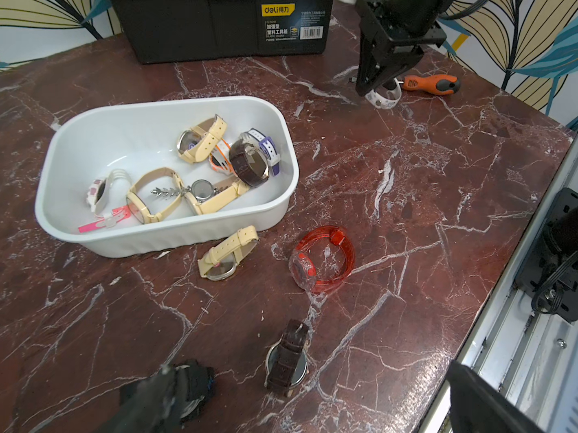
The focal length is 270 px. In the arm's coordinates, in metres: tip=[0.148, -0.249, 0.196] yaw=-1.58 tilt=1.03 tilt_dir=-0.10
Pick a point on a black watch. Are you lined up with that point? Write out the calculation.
Black watch: at (196, 385)
Where the gripper would land, going straight down: (287, 393)
Gap right in the image ≈ -0.072 m
Gap up in the image ≈ 0.004 m
Image right, in the arm's axes = (cos(yaw), sin(yaw)) = (cos(-1.58), sin(-1.58)) = (-0.009, -1.000)
Image up, in the arm's axes = (-sin(yaw), cos(yaw)) = (1.000, -0.009)
Move = gap right * image right + gap up * image up = -0.072 * (-0.009, -1.000) + 0.004 * (1.000, -0.009) = (0.005, 0.072) m
Goal = tip + move = (0.148, -0.249) + (0.005, 0.072) = (0.153, -0.177) m
Distance to move = sqrt(0.005^2 + 0.072^2) = 0.072 m
Lined up (within 0.02 m)? 0.072 >= 0.02, so no
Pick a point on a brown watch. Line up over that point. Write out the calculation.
Brown watch: at (288, 356)
Where the gripper would land, going straight down: (287, 393)
Gap right in the image ≈ -0.003 m
Gap up in the image ≈ 0.022 m
Image right, in the arm's axes = (cos(yaw), sin(yaw)) = (cos(-1.58), sin(-1.58)) = (-0.009, -1.000)
Image up, in the arm's axes = (-sin(yaw), cos(yaw)) = (1.000, -0.009)
Move = gap right * image right + gap up * image up = -0.003 * (-0.009, -1.000) + 0.022 * (1.000, -0.009) = (0.022, 0.003) m
Goal = tip + move = (0.148, -0.249) + (0.022, 0.003) = (0.170, -0.246) m
Distance to move = sqrt(0.022^2 + 0.003^2) = 0.022 m
Already lined up (within 0.02 m)? 0.022 >= 0.02, so no
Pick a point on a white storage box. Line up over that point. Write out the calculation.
White storage box: at (161, 238)
Where the gripper would land, going straight down: (287, 393)
Gap right in the image ≈ -0.135 m
Gap up in the image ≈ 0.128 m
Image right, in the arm's axes = (cos(yaw), sin(yaw)) = (cos(-1.58), sin(-1.58)) = (-0.009, -1.000)
Image up, in the arm's axes = (-sin(yaw), cos(yaw)) = (1.000, -0.009)
Move = gap right * image right + gap up * image up = -0.135 * (-0.009, -1.000) + 0.128 * (1.000, -0.009) = (0.129, 0.134) m
Goal = tip + move = (0.148, -0.249) + (0.129, 0.134) = (0.277, -0.115) m
Distance to move = sqrt(0.129^2 + 0.134^2) = 0.186 m
Already lined up (within 0.02 m)? 0.186 >= 0.02, so no
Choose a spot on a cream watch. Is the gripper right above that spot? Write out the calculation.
Cream watch: at (227, 254)
Where the gripper would land, going straight down: (287, 393)
Gap right in the image ≈ -0.068 m
Gap up in the image ≈ 0.114 m
Image right, in the arm's axes = (cos(yaw), sin(yaw)) = (cos(-1.58), sin(-1.58)) = (-0.009, -1.000)
Image up, in the arm's axes = (-sin(yaw), cos(yaw)) = (1.000, -0.009)
Move = gap right * image right + gap up * image up = -0.068 * (-0.009, -1.000) + 0.114 * (1.000, -0.009) = (0.115, 0.067) m
Goal = tip + move = (0.148, -0.249) + (0.115, 0.067) = (0.263, -0.182) m
Distance to move = sqrt(0.115^2 + 0.067^2) = 0.133 m
Lined up (within 0.02 m)? 0.133 >= 0.02, so no
